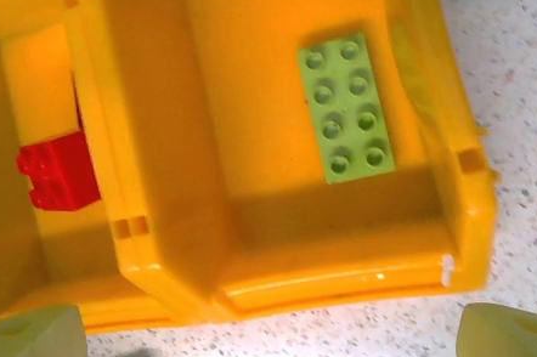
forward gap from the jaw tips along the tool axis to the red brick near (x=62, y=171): 0.105 meters.
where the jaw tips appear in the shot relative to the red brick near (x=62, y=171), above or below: Below.
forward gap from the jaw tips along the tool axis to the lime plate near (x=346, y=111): 0.133 meters.
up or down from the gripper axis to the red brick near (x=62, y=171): Down.
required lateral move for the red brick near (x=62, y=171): Left.
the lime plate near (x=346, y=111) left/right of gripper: Right.
